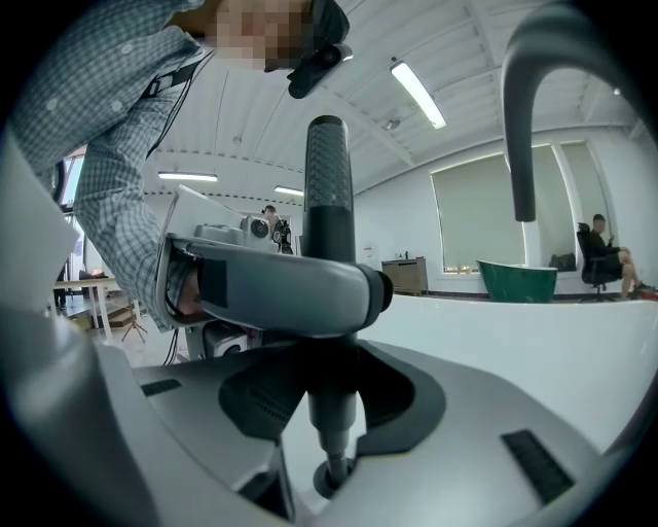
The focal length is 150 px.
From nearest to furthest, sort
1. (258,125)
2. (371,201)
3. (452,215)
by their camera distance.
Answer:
1. (258,125)
2. (452,215)
3. (371,201)

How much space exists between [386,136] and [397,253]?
2.518 meters

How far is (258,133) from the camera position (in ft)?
6.818

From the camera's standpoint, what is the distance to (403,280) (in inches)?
121.85

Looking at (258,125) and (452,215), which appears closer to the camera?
(258,125)

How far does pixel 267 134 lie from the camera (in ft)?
7.006

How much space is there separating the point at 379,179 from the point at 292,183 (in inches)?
90.89

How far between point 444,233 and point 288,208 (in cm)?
473.2

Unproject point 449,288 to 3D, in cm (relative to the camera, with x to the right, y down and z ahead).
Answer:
(240.4, 55.2, 268.4)

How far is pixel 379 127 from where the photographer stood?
6.888 ft

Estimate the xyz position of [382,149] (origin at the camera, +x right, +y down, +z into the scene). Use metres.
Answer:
(1.065, -2.306, 2.714)

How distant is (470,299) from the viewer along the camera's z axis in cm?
229.4

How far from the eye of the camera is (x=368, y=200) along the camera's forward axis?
160.49 inches

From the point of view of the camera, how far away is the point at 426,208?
2.985 meters

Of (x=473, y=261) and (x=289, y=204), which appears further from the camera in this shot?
(x=289, y=204)

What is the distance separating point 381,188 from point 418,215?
1.237m

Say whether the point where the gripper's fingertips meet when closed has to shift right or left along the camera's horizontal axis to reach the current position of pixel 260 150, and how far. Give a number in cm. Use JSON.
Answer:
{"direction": "left", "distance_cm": 137.4}

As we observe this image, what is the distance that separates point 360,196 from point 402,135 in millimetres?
2115

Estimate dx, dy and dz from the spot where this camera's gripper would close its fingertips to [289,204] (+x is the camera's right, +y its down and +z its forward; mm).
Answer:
(-1473, -2075, 5096)

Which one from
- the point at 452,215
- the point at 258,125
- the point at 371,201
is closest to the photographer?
the point at 258,125

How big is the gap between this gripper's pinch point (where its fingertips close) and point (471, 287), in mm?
3523

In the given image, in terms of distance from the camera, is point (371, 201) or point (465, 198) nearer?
point (465, 198)

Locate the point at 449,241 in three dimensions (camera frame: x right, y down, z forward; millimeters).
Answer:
(2418, -412, 2710)

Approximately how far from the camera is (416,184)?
3.061 meters

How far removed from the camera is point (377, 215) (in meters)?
3.902

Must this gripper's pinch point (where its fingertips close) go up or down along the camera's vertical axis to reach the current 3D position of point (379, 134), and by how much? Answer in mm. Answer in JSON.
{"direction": "up", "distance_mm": 2208}

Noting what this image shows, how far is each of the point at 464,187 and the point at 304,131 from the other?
125.71 inches
